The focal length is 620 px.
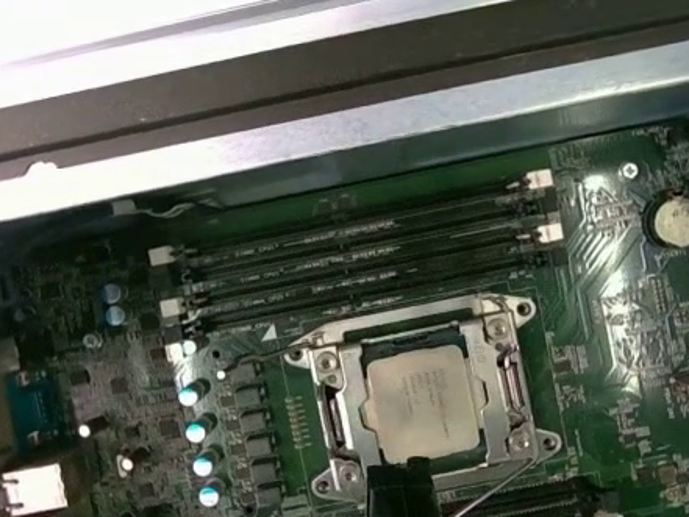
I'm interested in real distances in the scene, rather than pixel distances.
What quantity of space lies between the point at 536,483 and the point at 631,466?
39mm

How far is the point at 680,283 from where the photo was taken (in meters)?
0.245

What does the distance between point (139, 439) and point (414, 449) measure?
11.3 cm

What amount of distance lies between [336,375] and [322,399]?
0.035 ft

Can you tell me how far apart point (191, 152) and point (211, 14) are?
19.5 centimetres

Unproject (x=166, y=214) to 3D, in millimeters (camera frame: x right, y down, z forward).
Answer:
(-67, -16, 234)

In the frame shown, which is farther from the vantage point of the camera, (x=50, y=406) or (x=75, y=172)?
(x=50, y=406)

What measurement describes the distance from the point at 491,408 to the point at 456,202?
0.270ft

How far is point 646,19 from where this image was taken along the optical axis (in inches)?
3.80

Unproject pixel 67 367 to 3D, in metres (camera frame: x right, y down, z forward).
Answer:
(-0.114, 0.045, 0.259)

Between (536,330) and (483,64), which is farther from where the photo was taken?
(536,330)

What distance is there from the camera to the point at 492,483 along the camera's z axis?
249 mm

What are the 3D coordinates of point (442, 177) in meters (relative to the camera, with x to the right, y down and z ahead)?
(0.039, -0.032, 0.247)

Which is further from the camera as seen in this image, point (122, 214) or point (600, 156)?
point (600, 156)

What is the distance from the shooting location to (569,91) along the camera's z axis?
0.099 metres

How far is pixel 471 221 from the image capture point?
245mm

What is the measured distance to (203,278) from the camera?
0.822 feet

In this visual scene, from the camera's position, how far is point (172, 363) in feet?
0.841

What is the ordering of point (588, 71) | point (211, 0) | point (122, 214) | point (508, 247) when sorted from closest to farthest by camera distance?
point (588, 71)
point (122, 214)
point (508, 247)
point (211, 0)

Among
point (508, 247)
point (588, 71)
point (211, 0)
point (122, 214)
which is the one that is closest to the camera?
point (588, 71)

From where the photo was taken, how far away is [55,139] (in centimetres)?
10.3

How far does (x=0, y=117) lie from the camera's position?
104mm

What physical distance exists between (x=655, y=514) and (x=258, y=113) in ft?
0.786
